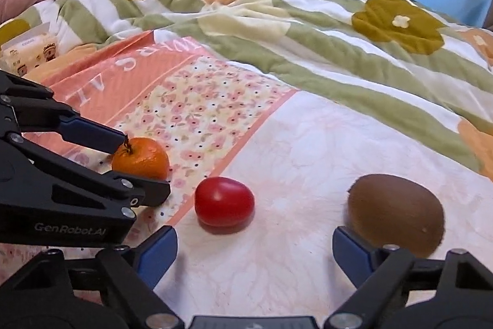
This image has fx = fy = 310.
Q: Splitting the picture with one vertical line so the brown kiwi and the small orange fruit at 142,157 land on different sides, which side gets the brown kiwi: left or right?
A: right
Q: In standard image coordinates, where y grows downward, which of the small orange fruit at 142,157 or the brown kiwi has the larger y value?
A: the brown kiwi
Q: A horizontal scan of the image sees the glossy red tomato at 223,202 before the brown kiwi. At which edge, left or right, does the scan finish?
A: right
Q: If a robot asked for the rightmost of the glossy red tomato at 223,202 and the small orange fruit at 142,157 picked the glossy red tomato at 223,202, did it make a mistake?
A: no
